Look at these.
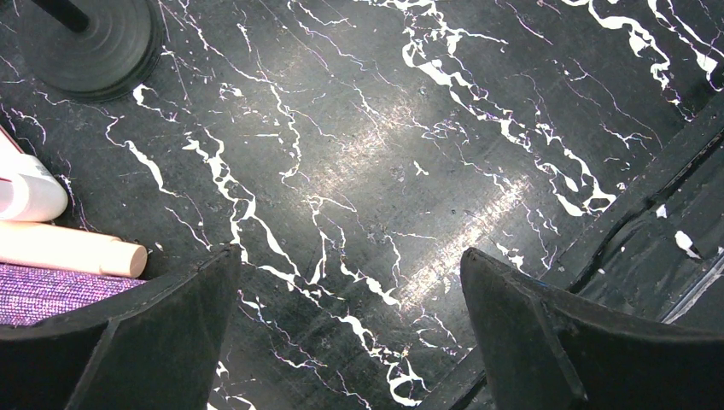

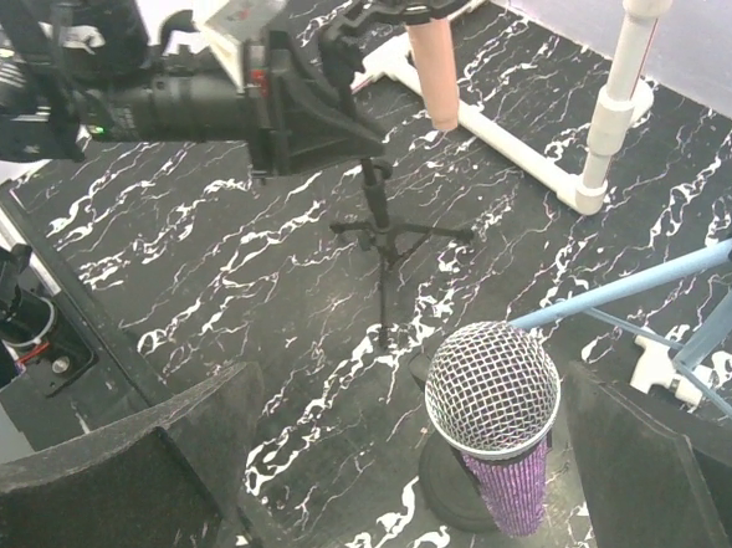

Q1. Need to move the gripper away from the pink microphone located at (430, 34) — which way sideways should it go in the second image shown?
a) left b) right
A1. a

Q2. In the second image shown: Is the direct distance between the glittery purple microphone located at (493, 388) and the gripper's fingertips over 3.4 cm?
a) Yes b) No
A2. a

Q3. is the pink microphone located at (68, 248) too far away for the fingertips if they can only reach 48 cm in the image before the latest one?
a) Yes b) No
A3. b

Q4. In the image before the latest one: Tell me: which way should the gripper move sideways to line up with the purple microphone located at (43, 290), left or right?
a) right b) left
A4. b

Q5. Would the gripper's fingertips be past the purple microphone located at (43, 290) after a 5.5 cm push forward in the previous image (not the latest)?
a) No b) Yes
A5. b

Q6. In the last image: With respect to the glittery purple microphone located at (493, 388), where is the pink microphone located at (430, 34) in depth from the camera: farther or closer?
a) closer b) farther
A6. b

